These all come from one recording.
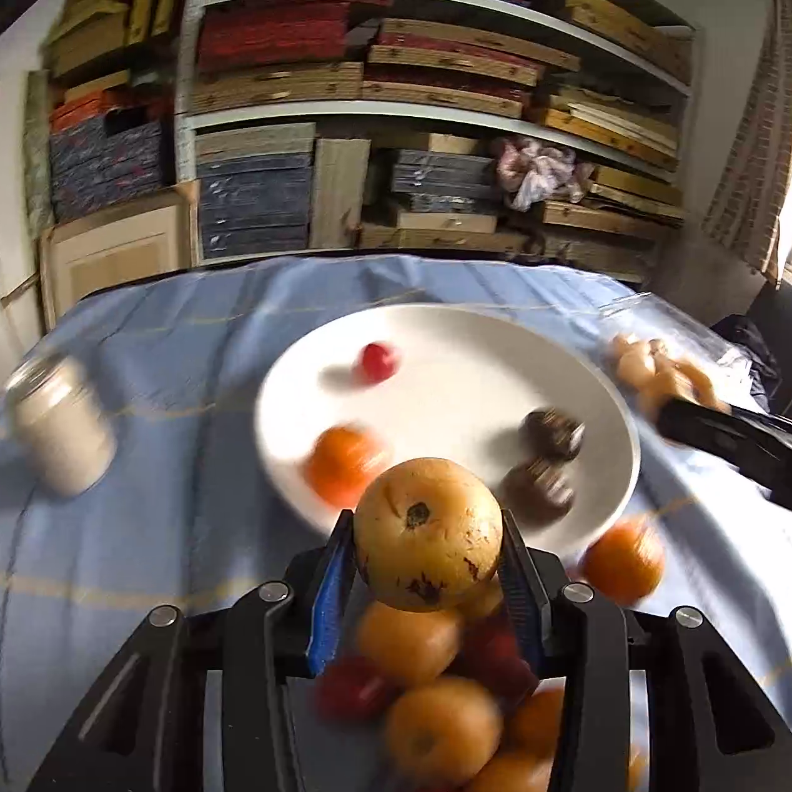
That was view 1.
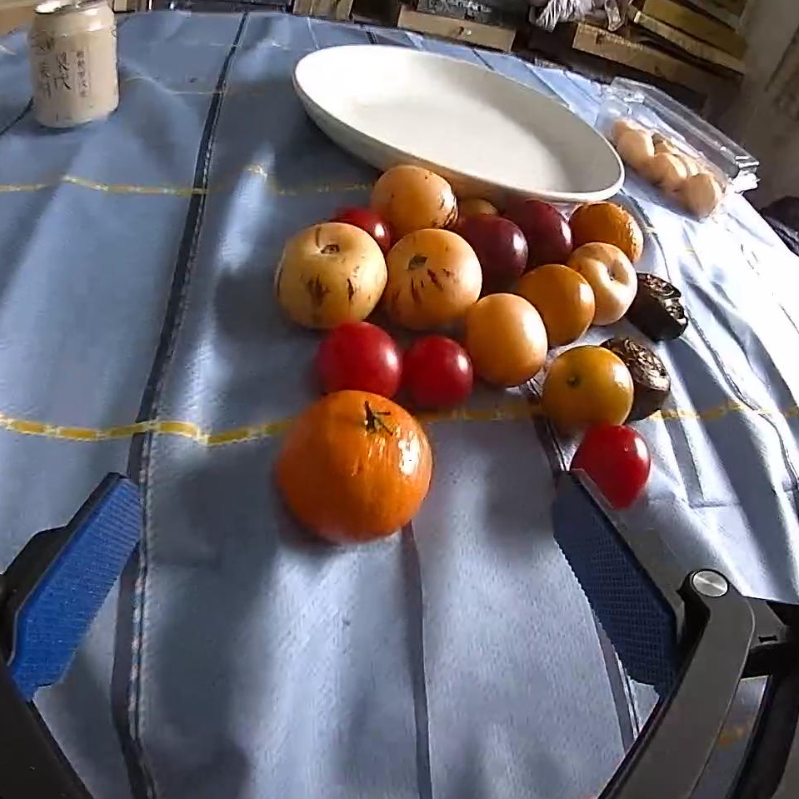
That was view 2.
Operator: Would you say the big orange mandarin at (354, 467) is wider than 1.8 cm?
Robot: Yes
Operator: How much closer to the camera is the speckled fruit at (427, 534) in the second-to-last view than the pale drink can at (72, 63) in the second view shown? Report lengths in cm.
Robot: 17.3 cm
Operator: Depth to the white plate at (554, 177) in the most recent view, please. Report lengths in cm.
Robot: 35.6 cm
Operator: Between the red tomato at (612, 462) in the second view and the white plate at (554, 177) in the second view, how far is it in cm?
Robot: 26.2 cm
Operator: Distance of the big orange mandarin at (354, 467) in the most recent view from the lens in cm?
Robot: 13.4 cm
